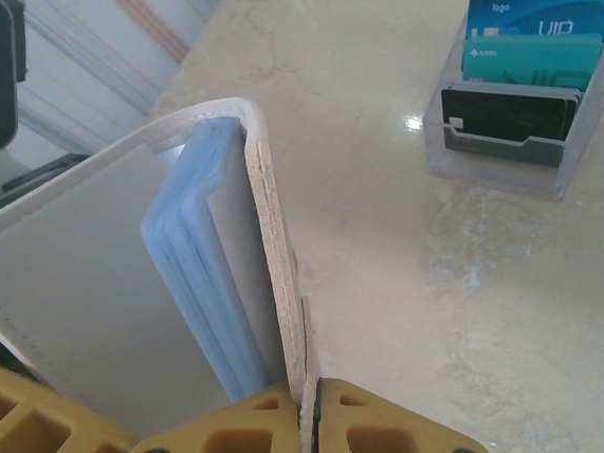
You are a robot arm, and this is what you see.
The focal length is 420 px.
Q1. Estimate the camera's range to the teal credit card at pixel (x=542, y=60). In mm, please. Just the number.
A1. 280

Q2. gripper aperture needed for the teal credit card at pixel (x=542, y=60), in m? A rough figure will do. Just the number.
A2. 0.03

